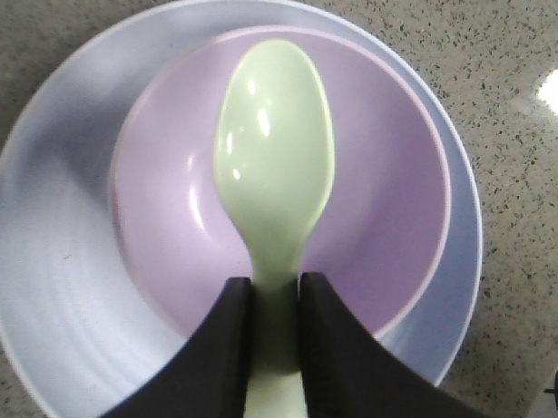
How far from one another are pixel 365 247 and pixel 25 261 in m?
0.153

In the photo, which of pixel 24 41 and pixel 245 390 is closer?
pixel 245 390

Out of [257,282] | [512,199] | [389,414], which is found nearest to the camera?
[389,414]

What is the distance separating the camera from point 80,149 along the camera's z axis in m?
0.210

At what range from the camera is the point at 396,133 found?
0.669 ft

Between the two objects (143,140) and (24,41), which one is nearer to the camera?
(143,140)

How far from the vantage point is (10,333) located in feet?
0.636

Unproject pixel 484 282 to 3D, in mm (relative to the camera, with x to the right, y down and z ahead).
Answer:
(111, 40, 248)

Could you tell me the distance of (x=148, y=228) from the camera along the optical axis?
18.7 cm

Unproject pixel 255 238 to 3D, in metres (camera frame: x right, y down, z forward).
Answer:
(-0.006, 0.008, 0.118)

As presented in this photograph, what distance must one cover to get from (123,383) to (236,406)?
0.522 feet

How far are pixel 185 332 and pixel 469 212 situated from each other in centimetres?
14.5

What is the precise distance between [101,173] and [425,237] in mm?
151

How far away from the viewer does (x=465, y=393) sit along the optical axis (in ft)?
0.791

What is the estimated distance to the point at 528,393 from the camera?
24.5 centimetres

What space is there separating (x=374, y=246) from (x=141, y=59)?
140 millimetres

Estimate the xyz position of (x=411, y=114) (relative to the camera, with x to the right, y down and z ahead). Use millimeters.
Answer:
(58, -41, 196)

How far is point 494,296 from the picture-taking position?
24.8 cm

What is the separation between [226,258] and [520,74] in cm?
19.7

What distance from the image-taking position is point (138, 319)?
0.700 ft

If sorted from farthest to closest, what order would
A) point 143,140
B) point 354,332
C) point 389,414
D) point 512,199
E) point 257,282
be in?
point 512,199
point 143,140
point 257,282
point 354,332
point 389,414

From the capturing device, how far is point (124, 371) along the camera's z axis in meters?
0.208

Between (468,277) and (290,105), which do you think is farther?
(468,277)
